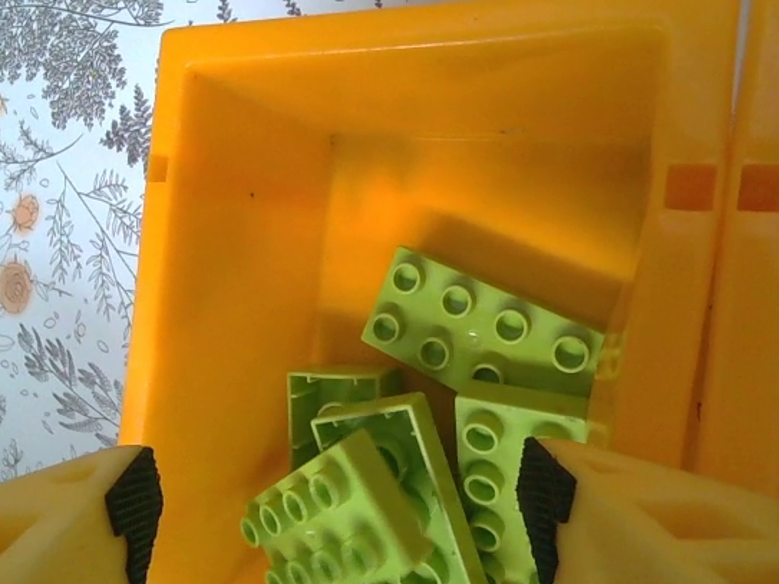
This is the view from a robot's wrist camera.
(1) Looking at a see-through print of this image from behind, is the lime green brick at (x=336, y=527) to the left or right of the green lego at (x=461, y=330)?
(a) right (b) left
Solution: a
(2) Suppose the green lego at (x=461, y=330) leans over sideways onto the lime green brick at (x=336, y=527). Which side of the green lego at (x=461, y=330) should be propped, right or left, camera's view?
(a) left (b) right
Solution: a
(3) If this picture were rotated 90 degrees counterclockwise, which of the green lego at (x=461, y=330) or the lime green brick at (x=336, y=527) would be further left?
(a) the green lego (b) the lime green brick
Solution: a
